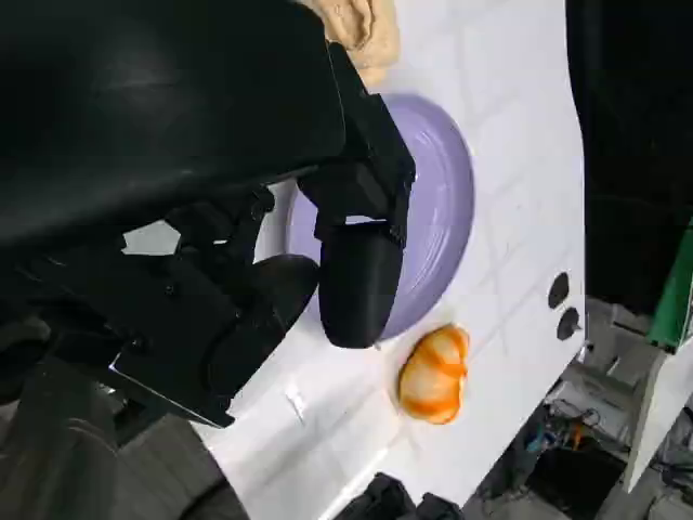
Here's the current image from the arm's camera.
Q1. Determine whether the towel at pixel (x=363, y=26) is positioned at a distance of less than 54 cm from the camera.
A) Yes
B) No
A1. A)

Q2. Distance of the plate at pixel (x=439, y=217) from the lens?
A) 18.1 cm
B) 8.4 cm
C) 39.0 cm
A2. C)

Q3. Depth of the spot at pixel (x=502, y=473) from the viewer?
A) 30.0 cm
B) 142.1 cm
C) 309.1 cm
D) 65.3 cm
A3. B)

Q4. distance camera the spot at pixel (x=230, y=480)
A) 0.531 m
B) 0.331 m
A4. B)

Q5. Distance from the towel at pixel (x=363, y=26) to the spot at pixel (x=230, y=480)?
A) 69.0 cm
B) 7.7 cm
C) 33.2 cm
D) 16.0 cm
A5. C)

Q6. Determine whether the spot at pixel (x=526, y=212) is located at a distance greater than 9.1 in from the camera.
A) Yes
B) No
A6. A)

